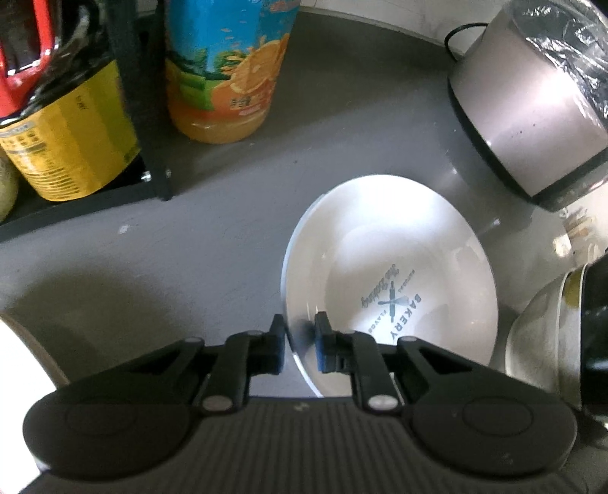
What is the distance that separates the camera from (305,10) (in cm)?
24.7

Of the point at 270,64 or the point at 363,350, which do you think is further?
the point at 270,64

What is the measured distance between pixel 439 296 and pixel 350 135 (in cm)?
16.5

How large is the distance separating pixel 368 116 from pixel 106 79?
246mm

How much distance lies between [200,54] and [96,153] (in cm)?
7.9

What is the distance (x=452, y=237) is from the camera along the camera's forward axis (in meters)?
0.203

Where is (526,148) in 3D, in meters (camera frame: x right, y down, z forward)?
(0.265, -0.122, 0.237)

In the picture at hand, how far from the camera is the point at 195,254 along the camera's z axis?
0.575 feet

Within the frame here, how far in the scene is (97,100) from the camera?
0.312 feet

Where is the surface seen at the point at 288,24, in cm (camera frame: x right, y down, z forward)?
(-0.8, -13.3, 12.6)

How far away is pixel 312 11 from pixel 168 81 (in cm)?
23.2

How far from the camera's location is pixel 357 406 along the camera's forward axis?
5.8 centimetres

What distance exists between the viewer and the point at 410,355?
8.2cm

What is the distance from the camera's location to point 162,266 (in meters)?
0.167

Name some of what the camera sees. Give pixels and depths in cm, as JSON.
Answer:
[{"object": "white plate", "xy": [403, 266], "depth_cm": 20.1}, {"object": "grey counter", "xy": [228, 243], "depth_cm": 18.4}]

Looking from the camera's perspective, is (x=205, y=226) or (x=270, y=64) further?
(x=205, y=226)

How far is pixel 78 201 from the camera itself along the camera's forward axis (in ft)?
0.451
